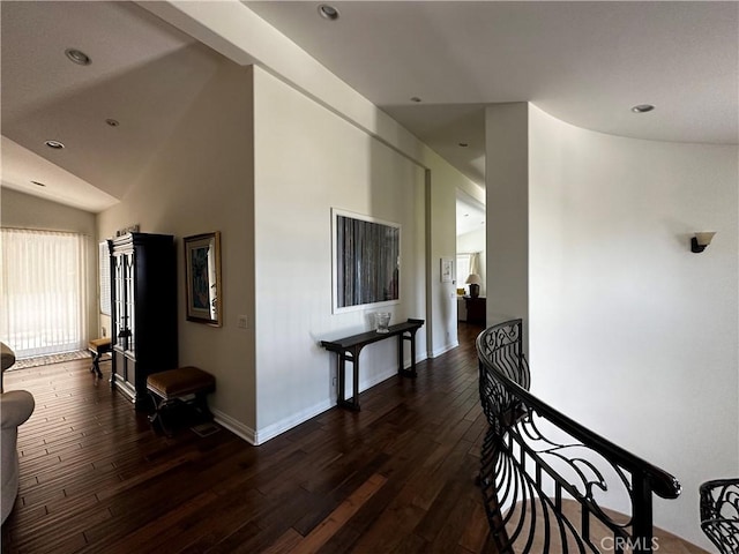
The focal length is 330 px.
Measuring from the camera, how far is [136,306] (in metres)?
3.57

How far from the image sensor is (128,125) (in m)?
3.76

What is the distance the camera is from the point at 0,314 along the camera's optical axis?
573 cm

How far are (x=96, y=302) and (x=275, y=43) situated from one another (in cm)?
699

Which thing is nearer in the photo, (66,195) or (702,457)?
(702,457)

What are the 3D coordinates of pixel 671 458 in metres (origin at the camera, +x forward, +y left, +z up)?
(4.26, -3.95, -2.38)

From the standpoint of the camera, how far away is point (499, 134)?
3643 millimetres

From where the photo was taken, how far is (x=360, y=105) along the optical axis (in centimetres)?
372

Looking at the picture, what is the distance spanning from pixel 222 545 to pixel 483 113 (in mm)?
4552

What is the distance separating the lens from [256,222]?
2.80 m

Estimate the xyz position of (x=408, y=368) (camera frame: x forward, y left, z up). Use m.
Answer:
(4.82, -0.57, -1.36)

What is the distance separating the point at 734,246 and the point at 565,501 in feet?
13.0

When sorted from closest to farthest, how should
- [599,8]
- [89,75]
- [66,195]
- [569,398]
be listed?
[599,8], [89,75], [569,398], [66,195]

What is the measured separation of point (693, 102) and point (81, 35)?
564 centimetres

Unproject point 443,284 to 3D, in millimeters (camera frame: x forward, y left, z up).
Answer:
(5727, -1312, -132)

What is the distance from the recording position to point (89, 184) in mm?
5133

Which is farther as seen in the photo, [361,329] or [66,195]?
[66,195]

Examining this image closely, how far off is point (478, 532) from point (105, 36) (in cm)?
452

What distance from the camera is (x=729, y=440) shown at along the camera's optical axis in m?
4.19

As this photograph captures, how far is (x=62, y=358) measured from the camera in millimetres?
5938

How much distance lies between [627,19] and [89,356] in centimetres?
870

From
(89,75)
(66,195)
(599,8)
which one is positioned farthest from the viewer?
(66,195)

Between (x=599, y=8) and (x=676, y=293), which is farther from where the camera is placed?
(x=676, y=293)
